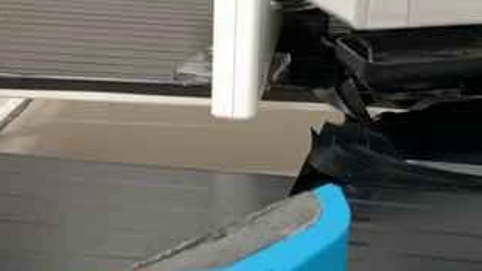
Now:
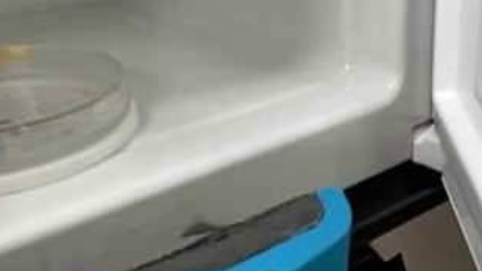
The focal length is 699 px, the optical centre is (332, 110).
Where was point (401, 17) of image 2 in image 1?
out of view
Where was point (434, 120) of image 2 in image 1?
out of view
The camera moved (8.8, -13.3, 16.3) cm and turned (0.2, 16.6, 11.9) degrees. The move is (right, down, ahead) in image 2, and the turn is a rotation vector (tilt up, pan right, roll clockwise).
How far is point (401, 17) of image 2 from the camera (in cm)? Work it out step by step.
Match in image 1: out of view, so can't triangulate
Depth ≈ 25.2 cm
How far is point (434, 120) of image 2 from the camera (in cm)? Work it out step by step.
Match in image 1: out of view, so can't triangulate
Depth ≈ 26.5 cm
